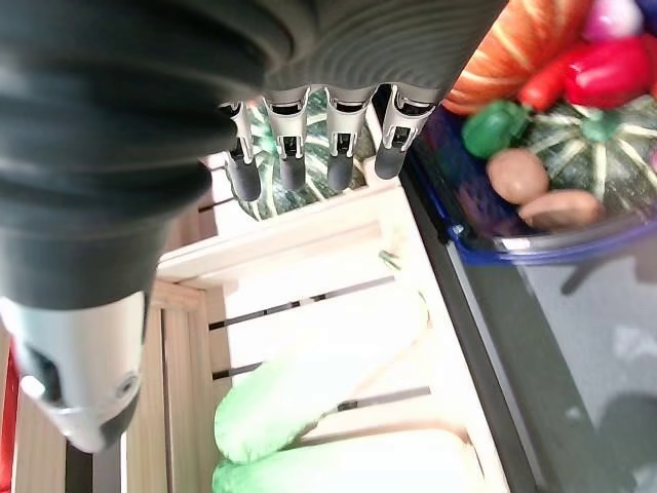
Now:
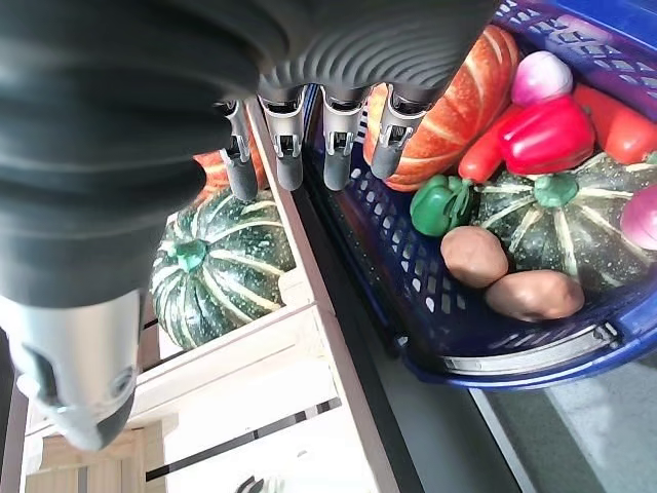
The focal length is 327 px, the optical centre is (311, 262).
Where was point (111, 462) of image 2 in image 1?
[181, 312]
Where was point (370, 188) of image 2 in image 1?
hidden
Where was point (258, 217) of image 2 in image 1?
hidden
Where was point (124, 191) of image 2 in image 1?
on the gripper
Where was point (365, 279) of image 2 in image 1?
[434, 178]
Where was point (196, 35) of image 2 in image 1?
on the gripper
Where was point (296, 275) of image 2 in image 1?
hidden
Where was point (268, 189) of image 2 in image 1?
hidden
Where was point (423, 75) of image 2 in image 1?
on the gripper
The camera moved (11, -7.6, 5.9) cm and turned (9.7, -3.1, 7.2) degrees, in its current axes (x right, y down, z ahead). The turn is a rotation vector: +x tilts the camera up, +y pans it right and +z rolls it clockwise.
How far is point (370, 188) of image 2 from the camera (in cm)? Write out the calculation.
In image 1: hidden, so can't triangulate
Depth by eye ≈ 52.5 cm
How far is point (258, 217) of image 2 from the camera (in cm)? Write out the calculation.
In image 1: hidden, so can't triangulate
Depth by eye ≈ 40.5 cm
